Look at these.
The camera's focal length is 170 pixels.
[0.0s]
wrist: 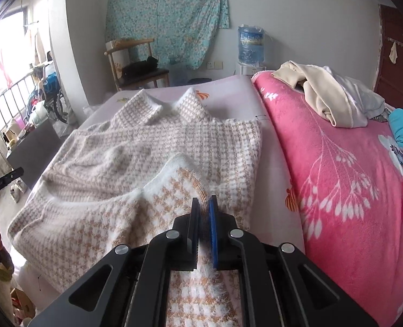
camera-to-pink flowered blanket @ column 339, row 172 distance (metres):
0.192
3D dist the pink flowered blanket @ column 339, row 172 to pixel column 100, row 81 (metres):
1.863
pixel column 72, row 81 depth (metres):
1.060
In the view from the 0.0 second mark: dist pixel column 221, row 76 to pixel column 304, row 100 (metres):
1.466
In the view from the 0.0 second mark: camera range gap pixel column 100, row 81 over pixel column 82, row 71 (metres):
0.247
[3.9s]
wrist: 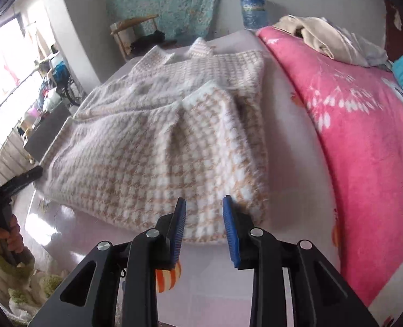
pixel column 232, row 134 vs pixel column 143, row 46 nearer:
pixel column 232, row 134
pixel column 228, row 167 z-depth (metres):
0.142
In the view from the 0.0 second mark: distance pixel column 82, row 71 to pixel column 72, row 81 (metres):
0.138
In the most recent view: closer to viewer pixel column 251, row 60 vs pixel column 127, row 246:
pixel column 127, row 246
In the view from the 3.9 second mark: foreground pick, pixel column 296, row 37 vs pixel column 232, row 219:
pixel column 232, row 219
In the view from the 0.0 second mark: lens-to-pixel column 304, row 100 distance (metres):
0.367
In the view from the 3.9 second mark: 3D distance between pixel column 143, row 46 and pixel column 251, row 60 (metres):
1.191
